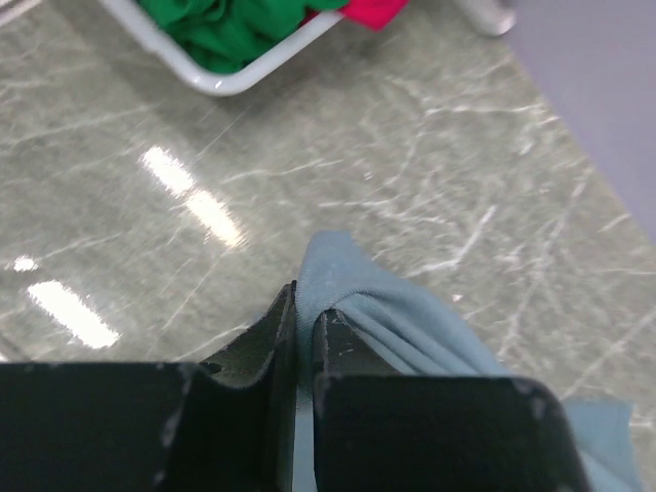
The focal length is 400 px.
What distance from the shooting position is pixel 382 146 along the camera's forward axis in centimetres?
45.5

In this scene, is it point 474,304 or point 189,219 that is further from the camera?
point 474,304

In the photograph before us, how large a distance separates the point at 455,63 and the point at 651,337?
1.559 feet

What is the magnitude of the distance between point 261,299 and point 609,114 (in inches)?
18.85

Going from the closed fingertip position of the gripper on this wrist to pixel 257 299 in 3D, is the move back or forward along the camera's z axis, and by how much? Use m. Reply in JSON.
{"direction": "forward", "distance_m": 0.253}

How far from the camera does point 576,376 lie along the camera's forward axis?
521mm

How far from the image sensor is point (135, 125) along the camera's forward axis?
1.237 feet

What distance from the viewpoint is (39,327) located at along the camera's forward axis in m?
0.345

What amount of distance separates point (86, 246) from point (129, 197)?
0.058m

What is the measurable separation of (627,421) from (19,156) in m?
0.775

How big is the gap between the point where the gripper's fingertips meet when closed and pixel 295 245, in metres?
0.270

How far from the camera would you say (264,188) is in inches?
16.19

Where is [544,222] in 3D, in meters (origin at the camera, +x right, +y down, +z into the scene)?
(0.284, -0.033, 0.519)

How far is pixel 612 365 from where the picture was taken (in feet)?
1.777

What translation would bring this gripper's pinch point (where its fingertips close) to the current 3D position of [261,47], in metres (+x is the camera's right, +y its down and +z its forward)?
(-0.047, -0.183, 0.179)

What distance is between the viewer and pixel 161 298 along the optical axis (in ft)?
1.234

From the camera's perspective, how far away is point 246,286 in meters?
0.400

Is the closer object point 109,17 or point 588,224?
point 109,17

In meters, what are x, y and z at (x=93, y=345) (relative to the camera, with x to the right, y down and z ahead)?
(-0.209, 0.087, 0.357)

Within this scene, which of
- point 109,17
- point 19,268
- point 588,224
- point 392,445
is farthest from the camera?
point 588,224

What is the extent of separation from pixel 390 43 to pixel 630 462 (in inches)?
24.31

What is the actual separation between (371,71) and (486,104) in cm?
15.8

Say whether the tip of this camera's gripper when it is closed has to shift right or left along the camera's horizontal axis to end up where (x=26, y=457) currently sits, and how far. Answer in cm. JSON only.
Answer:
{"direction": "left", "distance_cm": 1.7}

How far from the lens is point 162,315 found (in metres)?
0.376

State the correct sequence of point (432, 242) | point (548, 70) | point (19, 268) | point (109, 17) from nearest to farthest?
point (19, 268)
point (109, 17)
point (432, 242)
point (548, 70)

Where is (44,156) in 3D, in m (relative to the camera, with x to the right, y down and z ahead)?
(-0.251, -0.082, 0.353)

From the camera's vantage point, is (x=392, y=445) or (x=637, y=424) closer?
(x=392, y=445)
